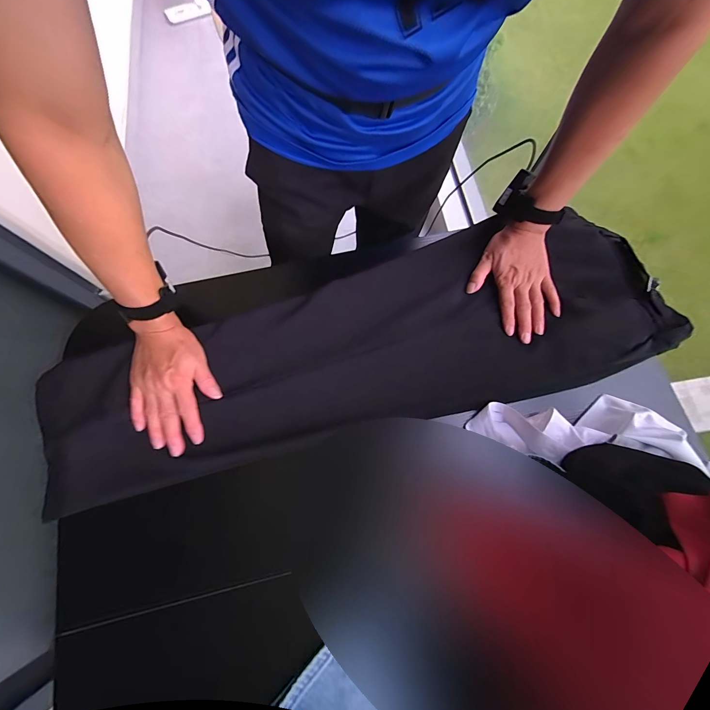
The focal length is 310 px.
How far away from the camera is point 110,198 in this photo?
0.315m

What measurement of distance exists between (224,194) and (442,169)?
4.696ft

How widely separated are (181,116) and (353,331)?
6.081 feet

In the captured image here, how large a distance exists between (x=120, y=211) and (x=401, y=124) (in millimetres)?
350

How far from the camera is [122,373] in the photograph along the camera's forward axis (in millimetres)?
465

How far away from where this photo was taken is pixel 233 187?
1647mm

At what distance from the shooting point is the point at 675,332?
468 millimetres

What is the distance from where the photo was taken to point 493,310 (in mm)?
497

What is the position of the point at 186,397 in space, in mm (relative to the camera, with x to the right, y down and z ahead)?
(-237, 60, 444)

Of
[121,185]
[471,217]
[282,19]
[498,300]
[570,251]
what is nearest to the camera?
[282,19]

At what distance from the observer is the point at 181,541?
649 millimetres

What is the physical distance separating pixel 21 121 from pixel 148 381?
298 mm

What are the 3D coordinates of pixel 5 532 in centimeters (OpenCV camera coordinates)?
(-178.2, 90.5, 161.3)

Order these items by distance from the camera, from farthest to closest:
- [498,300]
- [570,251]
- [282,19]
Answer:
[570,251] > [498,300] > [282,19]

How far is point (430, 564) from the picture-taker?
0.577 meters

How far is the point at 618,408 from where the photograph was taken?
1.488 ft

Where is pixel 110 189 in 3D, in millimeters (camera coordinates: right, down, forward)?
(-243, -165, 312)

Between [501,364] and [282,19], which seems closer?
[282,19]

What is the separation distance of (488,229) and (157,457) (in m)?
0.620

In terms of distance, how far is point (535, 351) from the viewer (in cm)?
48.5

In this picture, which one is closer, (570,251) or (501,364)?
(501,364)

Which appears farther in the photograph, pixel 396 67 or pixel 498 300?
pixel 498 300

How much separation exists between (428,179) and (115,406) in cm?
64.1
